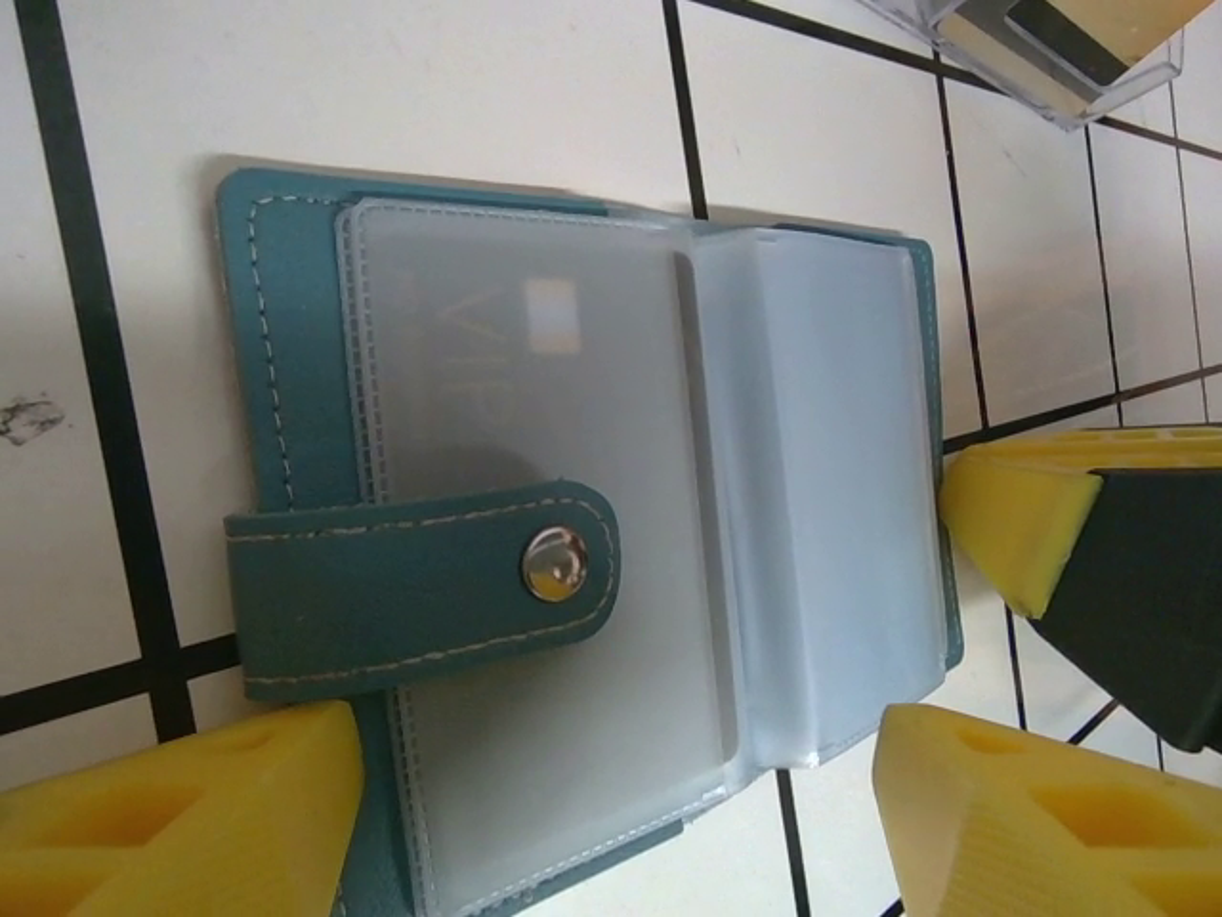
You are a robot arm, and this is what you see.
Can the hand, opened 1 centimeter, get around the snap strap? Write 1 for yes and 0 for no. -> 0
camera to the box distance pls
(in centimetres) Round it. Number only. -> 21
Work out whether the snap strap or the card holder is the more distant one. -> card holder
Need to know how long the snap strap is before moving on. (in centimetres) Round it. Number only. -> 5
